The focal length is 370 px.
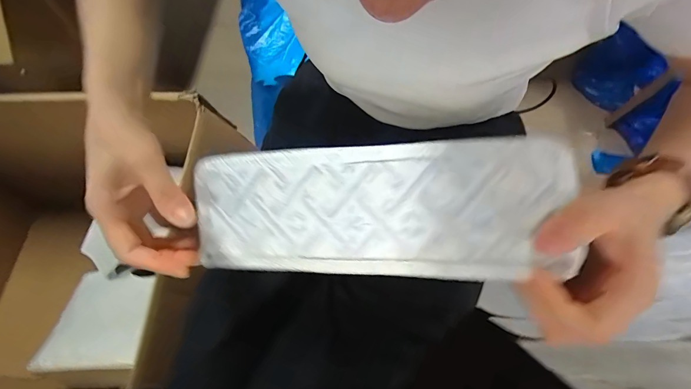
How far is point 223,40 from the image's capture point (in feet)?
4.915

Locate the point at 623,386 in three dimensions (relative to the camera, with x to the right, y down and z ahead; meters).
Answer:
(0.313, 0.216, 0.420)

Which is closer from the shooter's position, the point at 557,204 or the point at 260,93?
the point at 557,204

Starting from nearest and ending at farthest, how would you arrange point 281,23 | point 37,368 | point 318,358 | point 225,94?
point 318,358 → point 37,368 → point 281,23 → point 225,94

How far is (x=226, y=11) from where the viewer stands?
1.539 meters

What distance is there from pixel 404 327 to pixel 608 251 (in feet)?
1.027

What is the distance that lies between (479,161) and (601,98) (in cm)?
127.8

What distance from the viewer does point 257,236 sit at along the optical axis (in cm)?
29.6

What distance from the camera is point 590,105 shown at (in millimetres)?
1251

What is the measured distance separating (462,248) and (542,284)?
5.0 cm

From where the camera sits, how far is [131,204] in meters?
0.284

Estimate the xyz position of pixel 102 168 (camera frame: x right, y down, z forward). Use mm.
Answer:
(-182, -19, 279)

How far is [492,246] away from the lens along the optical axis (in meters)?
0.240

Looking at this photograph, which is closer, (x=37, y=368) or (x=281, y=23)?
(x=37, y=368)

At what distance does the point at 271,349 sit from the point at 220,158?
10.86 inches

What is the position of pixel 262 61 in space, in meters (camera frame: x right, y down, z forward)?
(-0.228, -0.366, 1.023)

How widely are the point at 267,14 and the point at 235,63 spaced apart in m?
0.489

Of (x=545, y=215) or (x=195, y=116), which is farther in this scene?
(x=195, y=116)

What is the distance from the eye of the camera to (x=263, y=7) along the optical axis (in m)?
1.096

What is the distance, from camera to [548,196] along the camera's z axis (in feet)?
0.758

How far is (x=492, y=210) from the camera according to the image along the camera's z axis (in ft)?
0.794

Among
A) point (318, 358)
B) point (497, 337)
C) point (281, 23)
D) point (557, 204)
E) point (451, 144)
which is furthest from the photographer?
point (281, 23)

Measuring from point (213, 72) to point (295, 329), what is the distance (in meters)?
1.229
